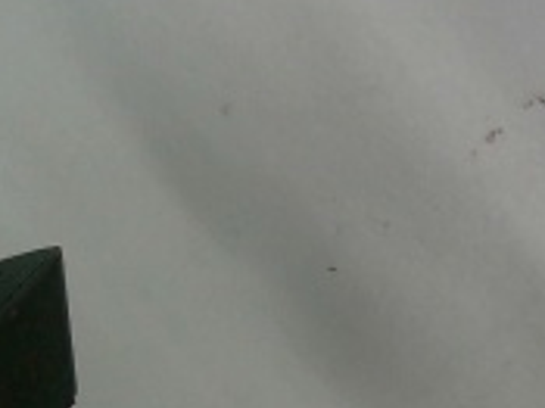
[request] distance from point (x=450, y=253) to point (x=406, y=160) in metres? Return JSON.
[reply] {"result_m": 0.023}
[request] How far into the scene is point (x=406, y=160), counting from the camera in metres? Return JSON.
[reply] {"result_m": 0.145}
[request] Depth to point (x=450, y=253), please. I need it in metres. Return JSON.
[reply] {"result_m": 0.146}
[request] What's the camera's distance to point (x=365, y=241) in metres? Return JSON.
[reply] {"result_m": 0.148}
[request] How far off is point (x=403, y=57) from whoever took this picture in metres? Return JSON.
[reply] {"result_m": 0.143}
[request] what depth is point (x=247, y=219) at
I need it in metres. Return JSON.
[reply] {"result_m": 0.151}
